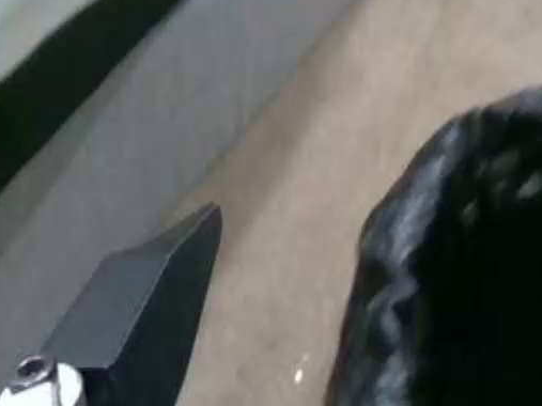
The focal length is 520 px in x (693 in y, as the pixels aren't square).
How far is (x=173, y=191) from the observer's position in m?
0.567

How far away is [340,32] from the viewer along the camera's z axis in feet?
2.562

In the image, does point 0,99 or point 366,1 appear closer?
point 0,99

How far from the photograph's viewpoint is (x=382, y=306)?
7.16 inches

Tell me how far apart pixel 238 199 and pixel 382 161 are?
173 millimetres

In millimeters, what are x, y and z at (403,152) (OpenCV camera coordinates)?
(163, -47, 630)

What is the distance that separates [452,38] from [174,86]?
45.4 cm

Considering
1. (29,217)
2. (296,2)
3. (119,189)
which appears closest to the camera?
(29,217)

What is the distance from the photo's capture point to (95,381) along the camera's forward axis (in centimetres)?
9.3

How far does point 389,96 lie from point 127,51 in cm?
37.4

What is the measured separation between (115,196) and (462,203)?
331mm

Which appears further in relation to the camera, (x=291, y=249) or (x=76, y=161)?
(x=291, y=249)

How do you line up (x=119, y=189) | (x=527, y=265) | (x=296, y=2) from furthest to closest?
(x=296, y=2) > (x=119, y=189) > (x=527, y=265)

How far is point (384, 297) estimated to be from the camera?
185 millimetres

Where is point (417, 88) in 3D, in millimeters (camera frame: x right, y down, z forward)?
(200, -117, 699)

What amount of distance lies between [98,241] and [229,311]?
0.128 meters

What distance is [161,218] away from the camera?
0.573m

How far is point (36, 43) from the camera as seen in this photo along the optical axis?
32.4 centimetres

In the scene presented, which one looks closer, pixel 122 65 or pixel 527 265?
pixel 527 265

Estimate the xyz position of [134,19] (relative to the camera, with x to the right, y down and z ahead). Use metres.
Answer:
(-0.101, -0.104, 0.421)

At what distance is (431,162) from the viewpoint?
0.222 m

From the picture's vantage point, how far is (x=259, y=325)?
51.7 centimetres

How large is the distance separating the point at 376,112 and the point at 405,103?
4.3 cm
